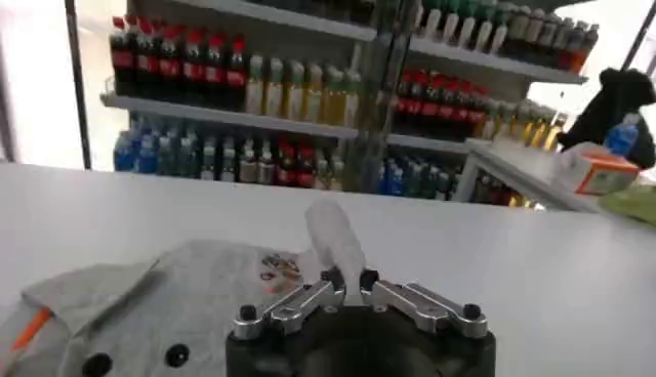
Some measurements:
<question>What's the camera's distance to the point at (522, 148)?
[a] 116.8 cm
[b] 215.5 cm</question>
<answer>a</answer>
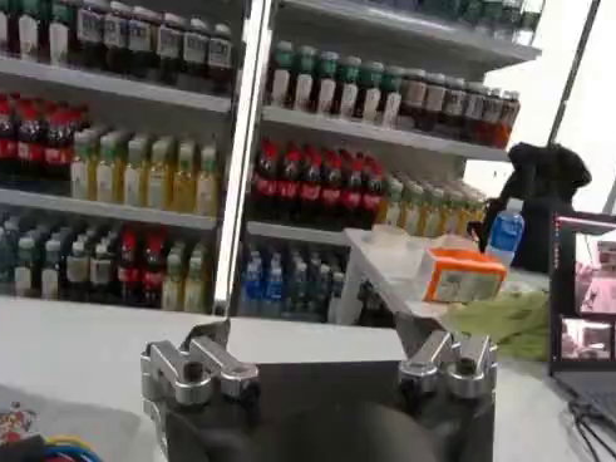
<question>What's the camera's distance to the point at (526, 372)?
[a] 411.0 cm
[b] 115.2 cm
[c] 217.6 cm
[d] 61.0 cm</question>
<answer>d</answer>
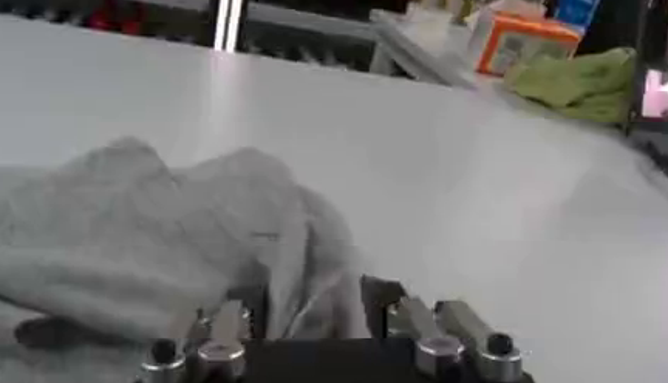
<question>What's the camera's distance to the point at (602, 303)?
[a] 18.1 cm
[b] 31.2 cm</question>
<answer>b</answer>
